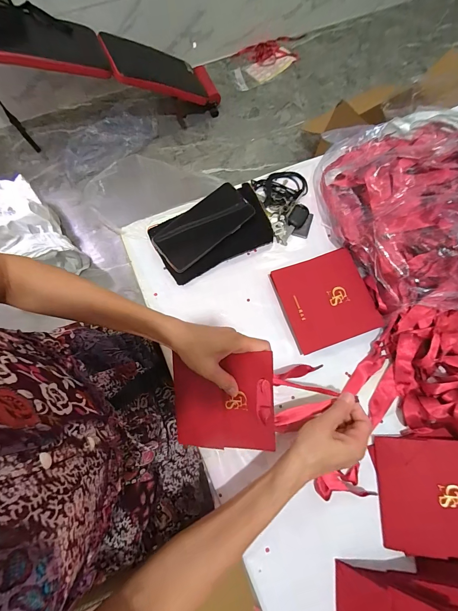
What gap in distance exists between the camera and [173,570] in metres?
0.30

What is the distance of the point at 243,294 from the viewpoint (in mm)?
467

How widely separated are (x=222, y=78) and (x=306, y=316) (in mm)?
1726

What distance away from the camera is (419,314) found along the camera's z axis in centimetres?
42.5

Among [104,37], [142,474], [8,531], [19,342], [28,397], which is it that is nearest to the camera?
[8,531]

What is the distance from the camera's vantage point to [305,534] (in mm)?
385

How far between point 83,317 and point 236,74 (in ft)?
5.78

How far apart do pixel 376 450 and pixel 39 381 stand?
17.28 inches

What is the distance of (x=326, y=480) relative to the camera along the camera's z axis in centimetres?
38.6

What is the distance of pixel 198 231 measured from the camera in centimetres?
47.5

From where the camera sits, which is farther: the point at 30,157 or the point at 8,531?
the point at 30,157

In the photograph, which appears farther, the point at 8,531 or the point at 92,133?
the point at 92,133

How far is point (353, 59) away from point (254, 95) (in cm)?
61.1

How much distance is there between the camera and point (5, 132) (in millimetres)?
1512

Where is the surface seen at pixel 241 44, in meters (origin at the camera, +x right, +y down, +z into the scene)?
(0.066, -1.422, 1.545)

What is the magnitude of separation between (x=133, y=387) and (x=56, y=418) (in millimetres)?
257

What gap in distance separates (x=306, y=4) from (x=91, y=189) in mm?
1686

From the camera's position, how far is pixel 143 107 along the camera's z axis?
5.004 ft

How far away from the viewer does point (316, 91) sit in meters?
1.59

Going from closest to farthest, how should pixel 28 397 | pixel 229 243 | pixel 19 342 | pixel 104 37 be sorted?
pixel 28 397, pixel 19 342, pixel 229 243, pixel 104 37

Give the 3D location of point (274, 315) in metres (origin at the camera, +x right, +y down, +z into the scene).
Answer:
(0.073, 0.016, 0.455)

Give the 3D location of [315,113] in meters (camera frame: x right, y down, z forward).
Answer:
(0.445, -0.988, 1.453)

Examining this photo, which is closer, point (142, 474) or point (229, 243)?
point (142, 474)
